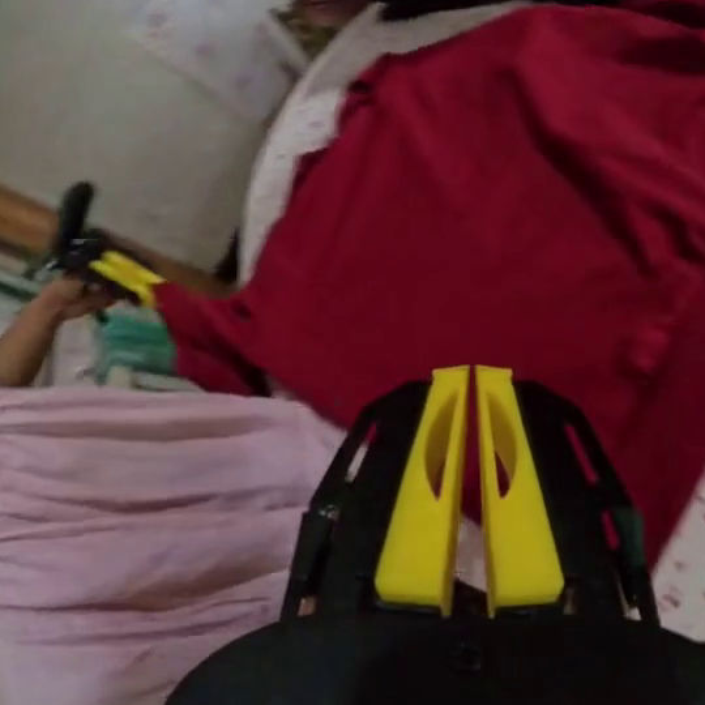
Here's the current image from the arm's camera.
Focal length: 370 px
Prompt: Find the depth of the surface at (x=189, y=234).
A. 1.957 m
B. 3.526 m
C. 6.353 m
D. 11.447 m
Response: A

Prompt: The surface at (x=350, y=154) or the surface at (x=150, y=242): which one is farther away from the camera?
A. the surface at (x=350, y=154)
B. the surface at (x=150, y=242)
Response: B

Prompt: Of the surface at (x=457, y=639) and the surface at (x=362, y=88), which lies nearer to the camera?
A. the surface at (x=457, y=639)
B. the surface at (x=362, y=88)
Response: A

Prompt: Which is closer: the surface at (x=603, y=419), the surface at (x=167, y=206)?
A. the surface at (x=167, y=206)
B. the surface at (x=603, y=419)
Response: B

